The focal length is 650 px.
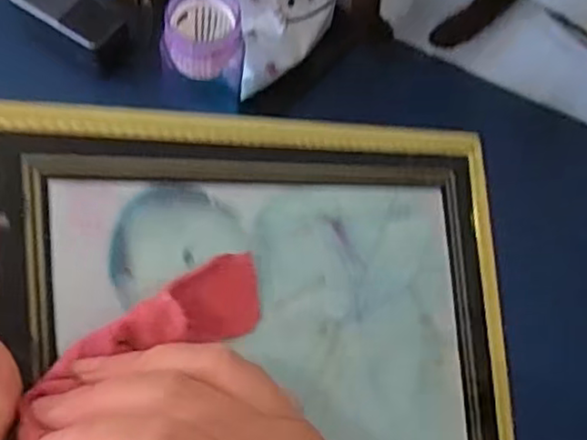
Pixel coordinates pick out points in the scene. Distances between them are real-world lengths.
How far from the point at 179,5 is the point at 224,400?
0.499 metres

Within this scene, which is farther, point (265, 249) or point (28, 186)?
point (265, 249)

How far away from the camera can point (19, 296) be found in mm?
216

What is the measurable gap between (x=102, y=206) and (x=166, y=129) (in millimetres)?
61

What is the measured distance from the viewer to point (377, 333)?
1.001 feet

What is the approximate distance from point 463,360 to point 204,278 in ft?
0.487

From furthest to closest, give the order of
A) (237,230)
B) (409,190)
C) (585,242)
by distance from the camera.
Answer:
(585,242) > (409,190) > (237,230)

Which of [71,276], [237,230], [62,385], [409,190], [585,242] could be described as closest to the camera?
[62,385]

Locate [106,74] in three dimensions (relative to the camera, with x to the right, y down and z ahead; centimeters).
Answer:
(-19.9, -15.4, 67.3)

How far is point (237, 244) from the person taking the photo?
0.269m

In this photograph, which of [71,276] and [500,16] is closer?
[71,276]

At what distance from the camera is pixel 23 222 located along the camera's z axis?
0.221m

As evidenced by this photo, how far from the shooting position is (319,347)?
28.4cm

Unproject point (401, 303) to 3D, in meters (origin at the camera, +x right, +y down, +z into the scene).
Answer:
(0.048, 0.040, 0.316)

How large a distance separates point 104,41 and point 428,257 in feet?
1.564

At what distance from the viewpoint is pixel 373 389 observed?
297mm

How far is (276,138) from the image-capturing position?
1.027 ft

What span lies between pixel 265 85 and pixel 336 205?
1.386 feet

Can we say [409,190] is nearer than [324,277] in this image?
No

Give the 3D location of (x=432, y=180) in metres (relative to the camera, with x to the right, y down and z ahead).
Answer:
(0.065, -0.018, 0.338)

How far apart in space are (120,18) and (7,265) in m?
0.521

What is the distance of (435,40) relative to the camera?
74.4 cm

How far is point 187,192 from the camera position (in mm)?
263
